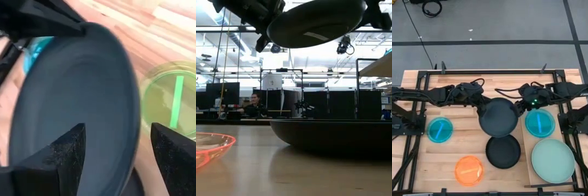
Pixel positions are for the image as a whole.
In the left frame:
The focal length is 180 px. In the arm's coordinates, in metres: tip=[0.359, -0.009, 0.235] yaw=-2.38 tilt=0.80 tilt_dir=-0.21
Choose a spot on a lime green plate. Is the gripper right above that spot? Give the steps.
Lime green plate: at (181, 101)
Going straight down, the gripper lands at: (128, 130)
Offset right in the picture ≈ 0.013 m
Offset up in the picture ≈ 0.072 m
Picture right, in the arm's axes = (cos(yaw), sin(yaw)) = (cos(-2.38), sin(-2.38)) = (-0.724, -0.690)
Picture up, in the arm's axes = (-sin(yaw), cos(yaw)) = (0.690, -0.724)
Move = offset right × picture right + offset up × picture up = 0.013 × (-0.724, -0.690) + 0.072 × (0.690, -0.724) = (0.040, -0.061) m
Goal = tip + move = (0.359, -0.009) + (0.040, -0.061) = (0.399, -0.070) m
Distance to move = √(0.040² + (-0.061)²) = 0.073 m
Lined up (within 0.02 m)? 0.073 ≥ 0.02, so no
